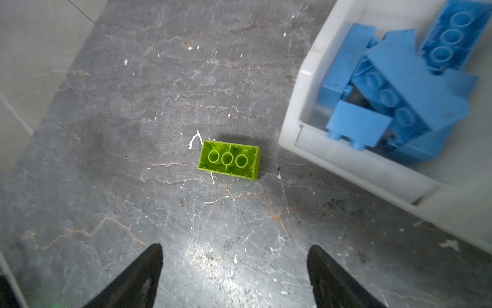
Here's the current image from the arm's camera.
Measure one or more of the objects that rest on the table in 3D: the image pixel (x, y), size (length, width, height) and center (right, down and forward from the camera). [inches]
1. green toy brick: [241, 161]; [2.6, 1.3, 0.9]; [-0.6, 0.2, 7.5] in

